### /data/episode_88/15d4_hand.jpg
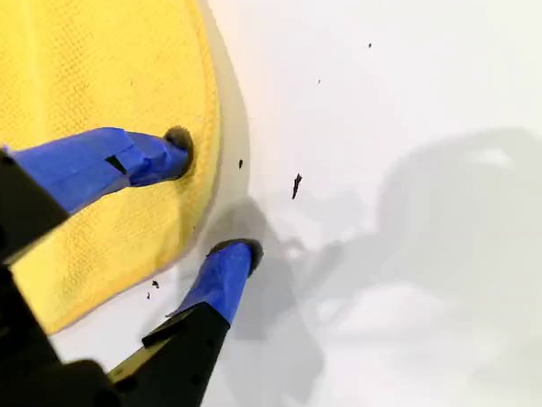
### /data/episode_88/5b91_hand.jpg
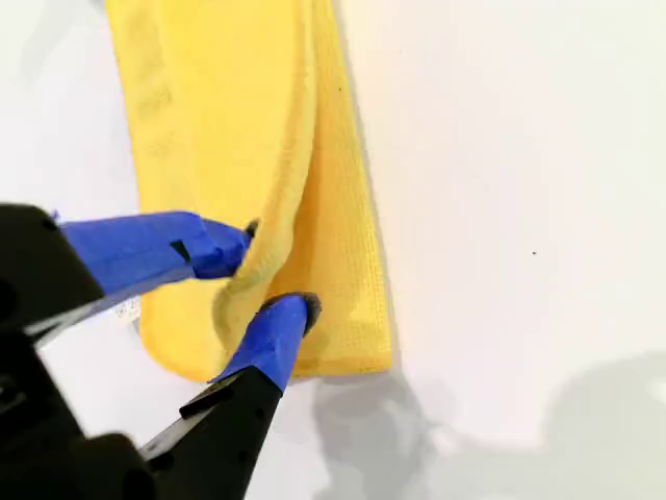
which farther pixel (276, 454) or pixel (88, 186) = pixel (88, 186)
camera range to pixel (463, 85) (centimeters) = 17
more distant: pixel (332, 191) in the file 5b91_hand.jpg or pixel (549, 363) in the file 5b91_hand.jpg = pixel (332, 191) in the file 5b91_hand.jpg
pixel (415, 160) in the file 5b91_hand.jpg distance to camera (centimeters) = 18
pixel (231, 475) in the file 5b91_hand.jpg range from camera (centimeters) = 8
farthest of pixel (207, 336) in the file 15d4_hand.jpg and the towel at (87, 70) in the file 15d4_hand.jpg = towel at (87, 70) in the file 15d4_hand.jpg
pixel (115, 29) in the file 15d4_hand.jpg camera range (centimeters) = 17
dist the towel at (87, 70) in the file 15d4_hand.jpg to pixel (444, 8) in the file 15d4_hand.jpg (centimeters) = 14
